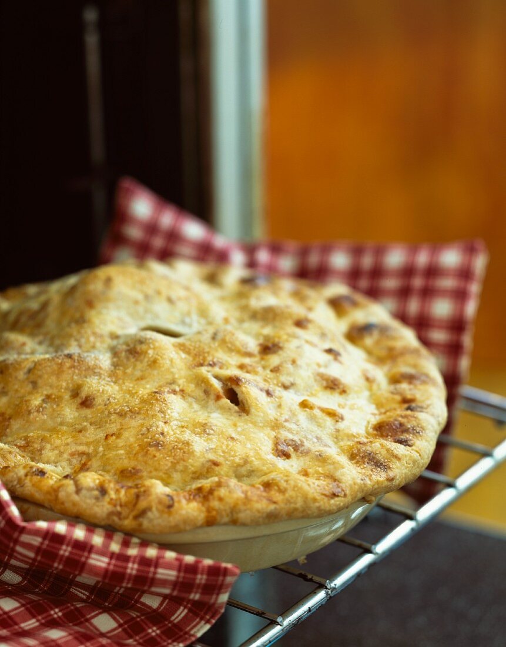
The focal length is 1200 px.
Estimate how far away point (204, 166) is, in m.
1.24
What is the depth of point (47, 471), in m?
0.61
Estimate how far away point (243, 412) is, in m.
0.65
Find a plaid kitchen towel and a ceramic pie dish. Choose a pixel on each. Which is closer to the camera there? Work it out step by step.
Plaid kitchen towel: pixel (357, 265), depth ≈ 93.2 cm
Ceramic pie dish: pixel (244, 536), depth ≈ 60.0 cm
Comparison: 60.0 < 93.2
Answer: ceramic pie dish
